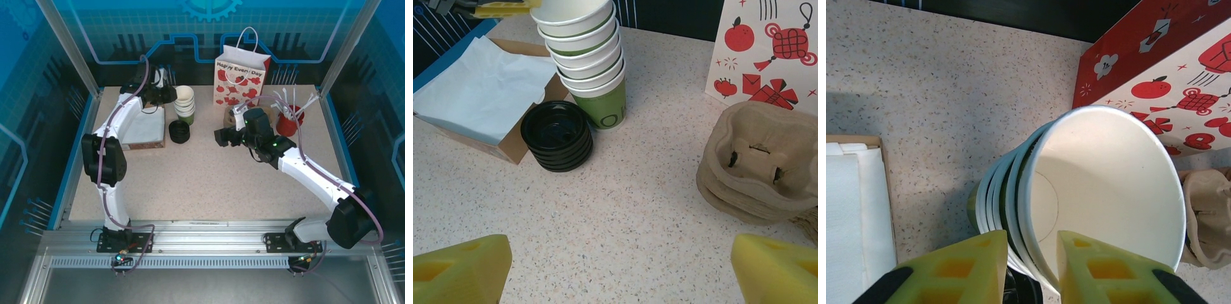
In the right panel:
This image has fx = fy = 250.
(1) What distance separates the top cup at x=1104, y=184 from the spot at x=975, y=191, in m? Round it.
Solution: about 0.16 metres
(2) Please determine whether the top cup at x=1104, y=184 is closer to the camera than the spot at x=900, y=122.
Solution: yep
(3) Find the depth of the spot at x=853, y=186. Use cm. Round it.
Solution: about 20 centimetres
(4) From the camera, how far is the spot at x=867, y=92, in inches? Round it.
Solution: about 10 inches
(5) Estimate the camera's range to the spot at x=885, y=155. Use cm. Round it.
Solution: about 24 centimetres
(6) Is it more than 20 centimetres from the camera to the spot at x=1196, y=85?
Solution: yep
